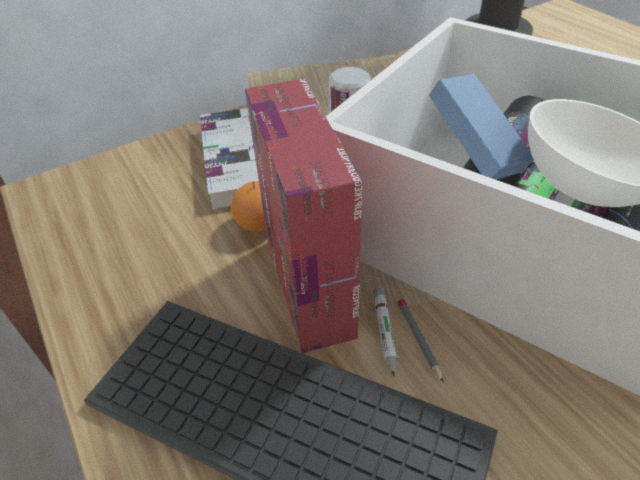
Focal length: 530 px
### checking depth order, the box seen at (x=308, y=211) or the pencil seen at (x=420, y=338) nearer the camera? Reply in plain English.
The box is nearer the lens.

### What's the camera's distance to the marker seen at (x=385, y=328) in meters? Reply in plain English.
Somewhere near 0.540 m.

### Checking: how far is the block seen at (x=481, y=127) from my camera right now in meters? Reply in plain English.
Approximately 0.549 m.

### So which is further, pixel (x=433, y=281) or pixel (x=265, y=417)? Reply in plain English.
The farther one is pixel (x=433, y=281).

